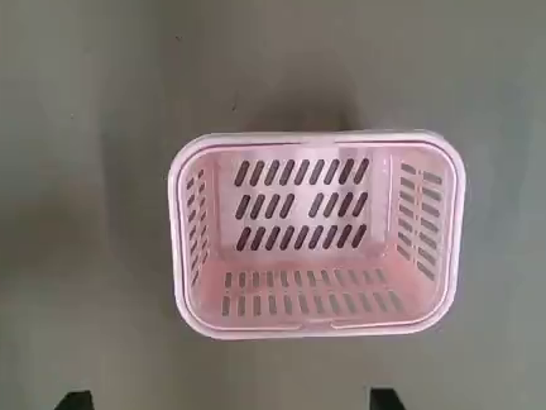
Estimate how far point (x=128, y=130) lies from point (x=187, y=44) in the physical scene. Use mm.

The distance is about 122 millimetres.

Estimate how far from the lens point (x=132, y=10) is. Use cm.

I'd say 55.2 centimetres.

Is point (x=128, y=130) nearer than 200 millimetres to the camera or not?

no

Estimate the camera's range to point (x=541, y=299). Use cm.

Its depth is about 64.8 centimetres.

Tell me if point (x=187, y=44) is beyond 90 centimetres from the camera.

no

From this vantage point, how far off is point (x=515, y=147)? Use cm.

I'd estimate 60.2 centimetres.

